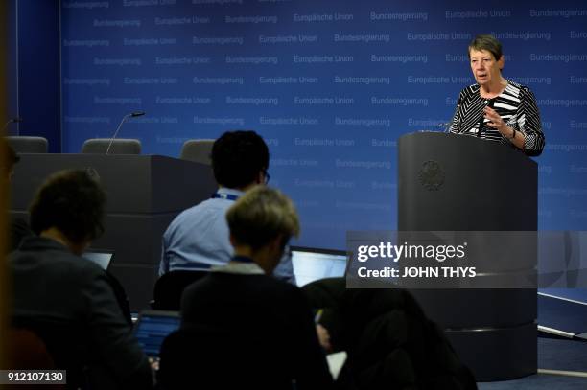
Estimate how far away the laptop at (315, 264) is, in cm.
484.8
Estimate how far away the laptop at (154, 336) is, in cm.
401.2
